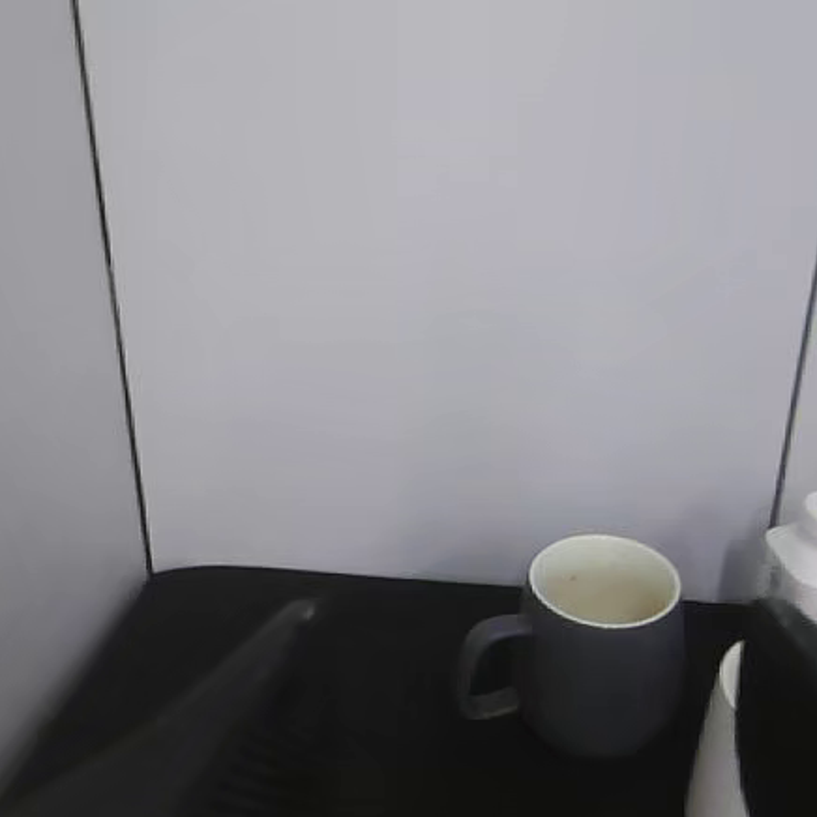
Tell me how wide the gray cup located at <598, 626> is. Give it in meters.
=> approximately 0.089 meters
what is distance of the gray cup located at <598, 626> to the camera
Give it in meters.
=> approximately 0.416 meters
